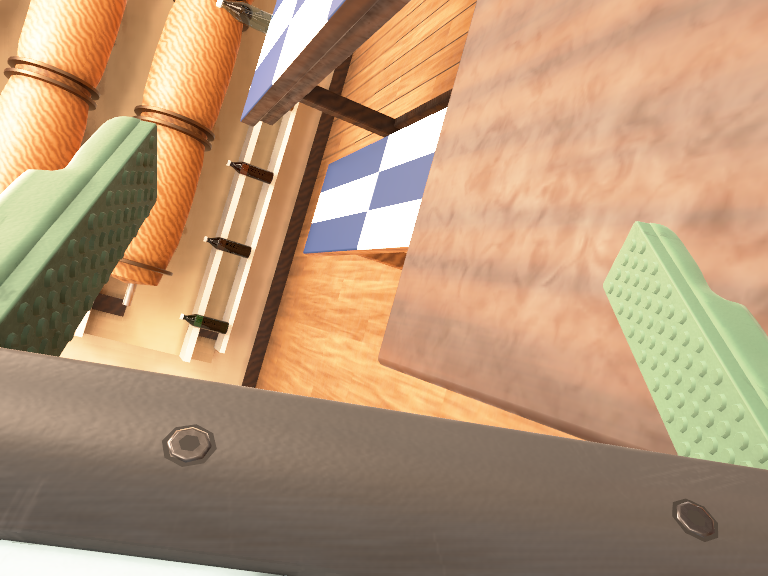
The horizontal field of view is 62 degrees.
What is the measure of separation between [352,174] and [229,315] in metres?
2.046

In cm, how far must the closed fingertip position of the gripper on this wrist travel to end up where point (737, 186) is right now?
26.0

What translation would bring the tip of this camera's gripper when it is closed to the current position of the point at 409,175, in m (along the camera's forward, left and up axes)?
(1.503, -0.063, 0.272)

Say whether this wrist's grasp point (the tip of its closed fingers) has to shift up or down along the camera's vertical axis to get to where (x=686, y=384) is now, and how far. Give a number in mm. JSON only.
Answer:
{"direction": "down", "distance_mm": 36}

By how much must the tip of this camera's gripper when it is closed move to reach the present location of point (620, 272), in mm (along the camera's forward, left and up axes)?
(3, -54, -15)

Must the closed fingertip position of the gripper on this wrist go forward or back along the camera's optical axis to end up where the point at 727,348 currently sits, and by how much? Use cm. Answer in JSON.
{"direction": "back", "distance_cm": 3.6}

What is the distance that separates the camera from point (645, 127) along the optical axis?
1.346 ft

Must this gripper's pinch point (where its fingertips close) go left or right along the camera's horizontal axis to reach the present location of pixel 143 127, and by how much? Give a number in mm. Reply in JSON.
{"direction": "left", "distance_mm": 54}

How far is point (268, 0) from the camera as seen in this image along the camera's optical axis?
413.7 cm

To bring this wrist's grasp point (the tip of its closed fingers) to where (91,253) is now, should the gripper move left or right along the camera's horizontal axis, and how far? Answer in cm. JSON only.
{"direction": "left", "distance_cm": 5.5}

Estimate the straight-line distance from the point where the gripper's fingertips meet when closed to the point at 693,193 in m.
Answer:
0.271

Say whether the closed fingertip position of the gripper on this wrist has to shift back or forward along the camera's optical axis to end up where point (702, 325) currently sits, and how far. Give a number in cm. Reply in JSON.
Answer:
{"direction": "back", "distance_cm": 3.1}

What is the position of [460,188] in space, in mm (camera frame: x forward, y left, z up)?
(622, -74, 97)

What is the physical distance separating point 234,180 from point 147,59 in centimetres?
87.5

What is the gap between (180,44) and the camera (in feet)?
11.281

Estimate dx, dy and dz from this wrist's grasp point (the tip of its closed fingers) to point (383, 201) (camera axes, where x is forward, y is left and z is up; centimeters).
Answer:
(162.3, 0.5, 22.1)

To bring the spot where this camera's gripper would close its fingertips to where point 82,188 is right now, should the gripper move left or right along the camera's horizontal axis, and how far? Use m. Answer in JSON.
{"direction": "left", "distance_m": 0.056}

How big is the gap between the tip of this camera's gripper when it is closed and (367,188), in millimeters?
1802

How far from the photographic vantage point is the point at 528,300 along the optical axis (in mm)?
471

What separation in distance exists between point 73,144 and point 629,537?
12.275 feet
